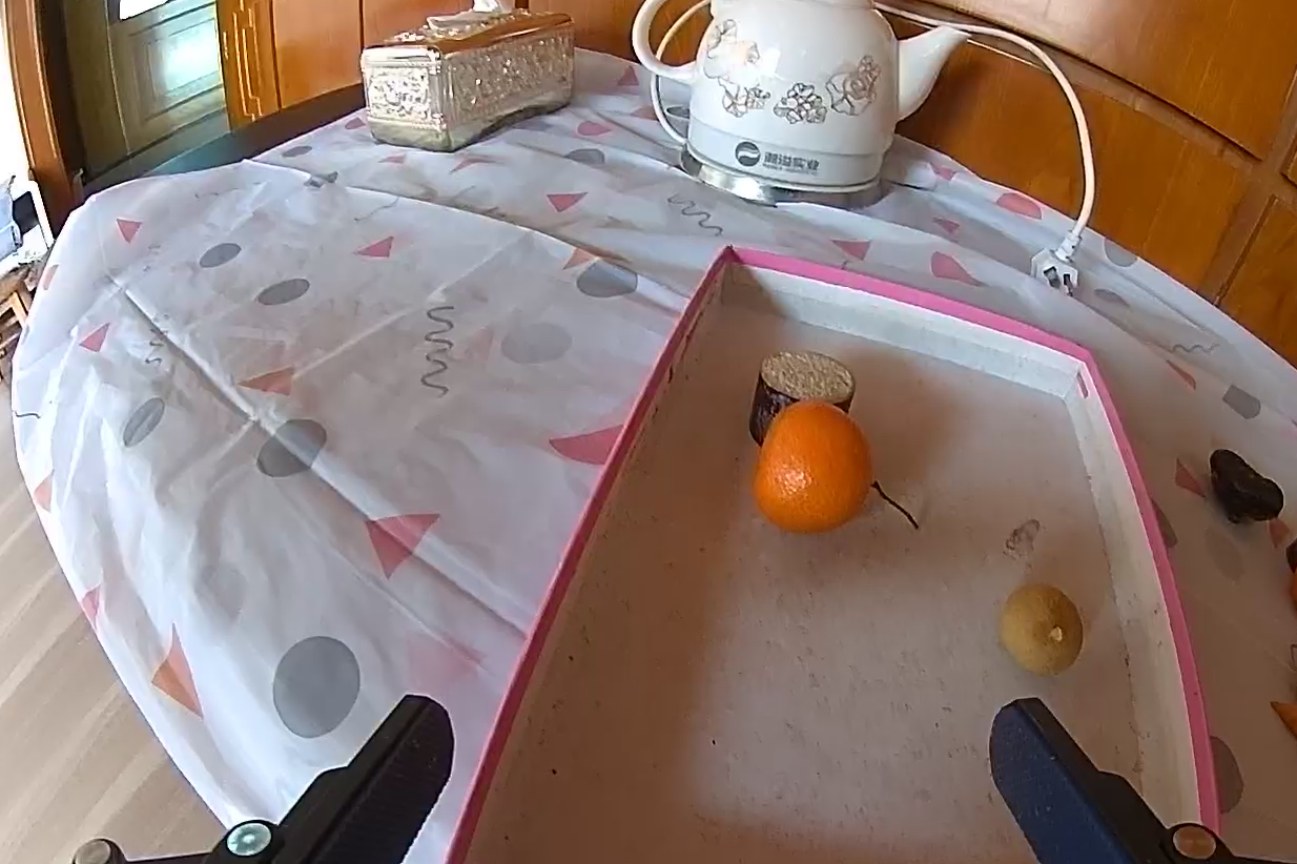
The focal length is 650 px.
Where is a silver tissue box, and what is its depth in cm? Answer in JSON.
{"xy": [453, 79], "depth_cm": 39.3}
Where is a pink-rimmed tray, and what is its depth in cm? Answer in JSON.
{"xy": [739, 852], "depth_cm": 14.2}
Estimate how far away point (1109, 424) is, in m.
0.24
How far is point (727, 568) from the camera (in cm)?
19.8
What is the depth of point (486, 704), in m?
0.16
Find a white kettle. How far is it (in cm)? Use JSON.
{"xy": [804, 79], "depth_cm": 33.9}
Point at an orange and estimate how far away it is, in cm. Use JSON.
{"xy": [816, 454], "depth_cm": 18.6}
